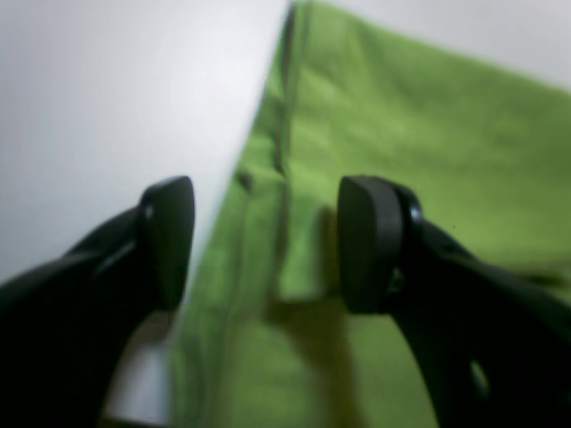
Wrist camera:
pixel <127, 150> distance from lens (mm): 130
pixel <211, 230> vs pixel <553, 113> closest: pixel <211, 230>
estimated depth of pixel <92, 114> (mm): 129
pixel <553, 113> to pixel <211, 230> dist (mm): 187
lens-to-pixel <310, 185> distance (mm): 137
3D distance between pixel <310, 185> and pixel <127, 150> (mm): 77
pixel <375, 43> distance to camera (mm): 154
